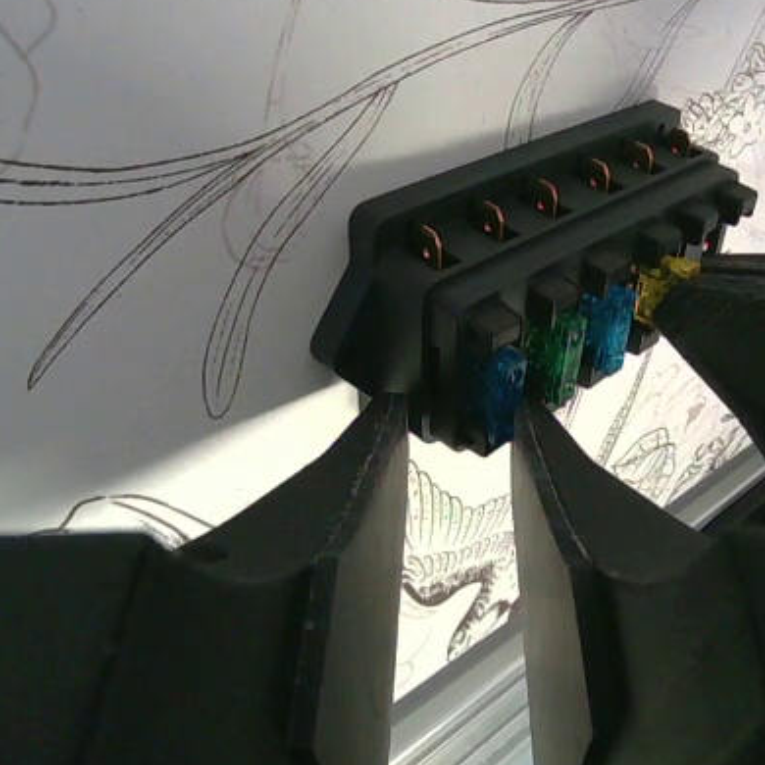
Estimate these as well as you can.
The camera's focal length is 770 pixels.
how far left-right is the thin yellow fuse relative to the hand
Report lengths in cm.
4.6 cm right, approximately.
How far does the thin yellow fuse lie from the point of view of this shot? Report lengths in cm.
15.8 cm.
